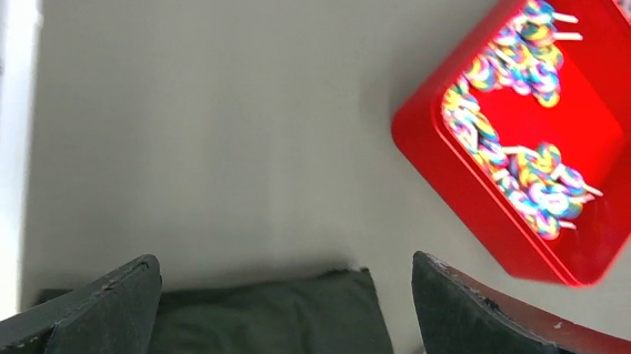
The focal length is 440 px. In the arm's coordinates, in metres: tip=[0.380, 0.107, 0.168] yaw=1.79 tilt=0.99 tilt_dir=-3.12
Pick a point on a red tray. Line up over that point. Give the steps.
Red tray: at (588, 125)
Where the gripper would land: (224, 257)
Gap right in the picture ≈ 0.324 m
Gap up in the picture ≈ 0.114 m
Picture right, in the arm's axes = (cos(yaw), sin(yaw)) = (cos(1.79), sin(1.79)) = (-0.217, 0.976)
Picture up, in the arm's axes = (-sin(yaw), cos(yaw)) = (-0.976, -0.217)
Move = gap right × picture right + gap up × picture up = 0.324 × (-0.217, 0.976) + 0.114 × (-0.976, -0.217) = (-0.182, 0.291) m
New position = tip + move = (0.380, 0.107) + (-0.182, 0.291) = (0.198, 0.398) m
Length of the move = √((-0.182)² + 0.291²) = 0.343 m
Lined up before the move (within 0.02 m)? 0.343 ≥ 0.02, so no
